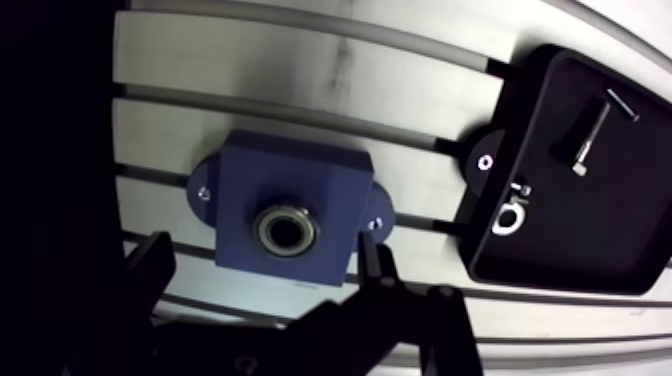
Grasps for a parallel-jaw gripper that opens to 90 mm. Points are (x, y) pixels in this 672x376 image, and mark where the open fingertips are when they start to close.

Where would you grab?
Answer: [[583, 92], [601, 139]]

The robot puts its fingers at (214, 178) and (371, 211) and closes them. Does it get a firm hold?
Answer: Yes

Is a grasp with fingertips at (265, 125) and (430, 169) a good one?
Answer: No

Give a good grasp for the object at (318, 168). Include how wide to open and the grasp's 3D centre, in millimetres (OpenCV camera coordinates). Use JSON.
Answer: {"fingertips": [[212, 192], [370, 221]], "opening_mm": 90, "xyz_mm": [-23, 5, 211]}

